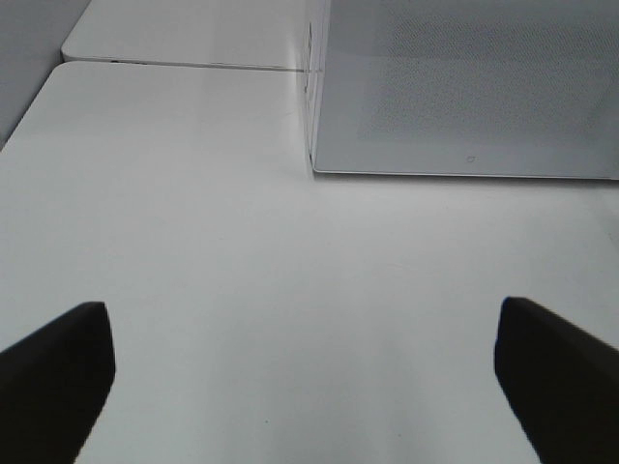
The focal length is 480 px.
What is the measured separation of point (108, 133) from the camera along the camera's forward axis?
575 millimetres

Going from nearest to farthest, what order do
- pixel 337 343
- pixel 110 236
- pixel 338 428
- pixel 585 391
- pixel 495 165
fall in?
pixel 585 391 < pixel 338 428 < pixel 337 343 < pixel 110 236 < pixel 495 165

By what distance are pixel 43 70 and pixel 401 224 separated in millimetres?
507

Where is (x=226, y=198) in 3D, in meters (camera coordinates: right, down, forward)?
(-0.088, -0.013, 0.517)

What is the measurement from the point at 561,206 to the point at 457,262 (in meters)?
0.160

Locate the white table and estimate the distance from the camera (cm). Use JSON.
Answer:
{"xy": [193, 242], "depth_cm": 47.5}

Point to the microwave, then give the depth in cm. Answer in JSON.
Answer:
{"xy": [464, 87], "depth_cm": 46.2}

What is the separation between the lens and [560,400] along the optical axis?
9.6cm

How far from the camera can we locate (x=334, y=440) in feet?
1.179

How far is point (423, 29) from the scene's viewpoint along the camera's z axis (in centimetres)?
41.8

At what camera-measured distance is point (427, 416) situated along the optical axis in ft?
1.233

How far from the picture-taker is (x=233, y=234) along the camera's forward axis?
484 mm

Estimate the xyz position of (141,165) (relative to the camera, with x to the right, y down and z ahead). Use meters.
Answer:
(-0.188, -0.051, 0.543)

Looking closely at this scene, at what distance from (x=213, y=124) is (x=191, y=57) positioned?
159 mm

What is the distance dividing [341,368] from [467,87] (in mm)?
287

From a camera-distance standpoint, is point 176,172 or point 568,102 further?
point 176,172

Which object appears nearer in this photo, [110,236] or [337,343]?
[337,343]

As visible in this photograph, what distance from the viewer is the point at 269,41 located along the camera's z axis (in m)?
0.744

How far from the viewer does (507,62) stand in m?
0.444
